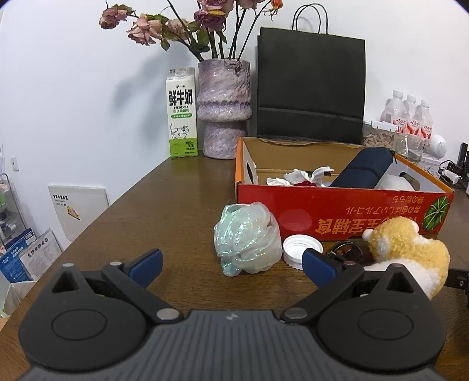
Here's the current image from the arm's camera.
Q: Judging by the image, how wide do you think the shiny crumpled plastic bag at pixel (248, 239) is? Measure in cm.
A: 6 centimeters.
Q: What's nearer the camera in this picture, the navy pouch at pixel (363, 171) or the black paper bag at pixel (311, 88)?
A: The navy pouch.
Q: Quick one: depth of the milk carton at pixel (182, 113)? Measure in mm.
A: 512 millimeters.
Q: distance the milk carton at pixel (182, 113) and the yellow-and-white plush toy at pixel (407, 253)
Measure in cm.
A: 53 centimeters.
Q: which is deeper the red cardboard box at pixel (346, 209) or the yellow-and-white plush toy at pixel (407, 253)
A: The red cardboard box.
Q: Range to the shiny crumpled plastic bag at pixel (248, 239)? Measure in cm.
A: 18 centimeters.
